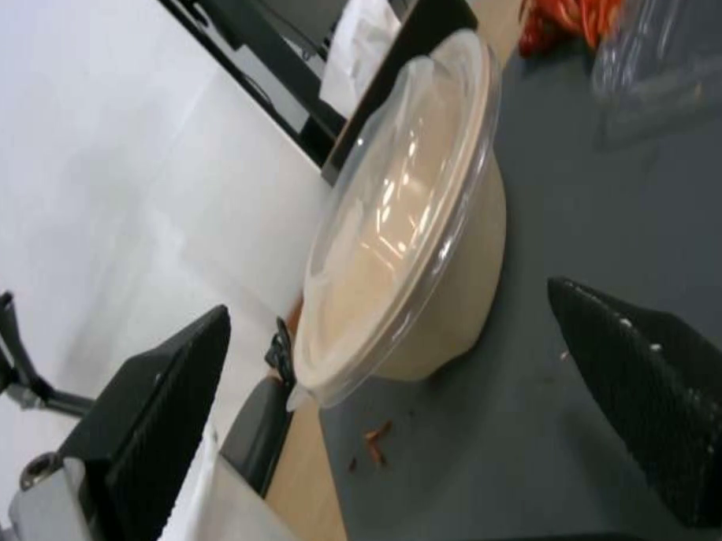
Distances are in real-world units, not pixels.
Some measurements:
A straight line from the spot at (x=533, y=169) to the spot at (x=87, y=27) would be 50 cm long.
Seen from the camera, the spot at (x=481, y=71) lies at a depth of 19 cm.
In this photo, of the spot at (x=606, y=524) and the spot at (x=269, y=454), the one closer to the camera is the spot at (x=606, y=524).
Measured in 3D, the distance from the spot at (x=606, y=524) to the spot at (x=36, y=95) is 58 cm.
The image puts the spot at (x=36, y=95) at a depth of 43 cm.
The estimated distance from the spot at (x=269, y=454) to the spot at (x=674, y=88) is 36 cm.
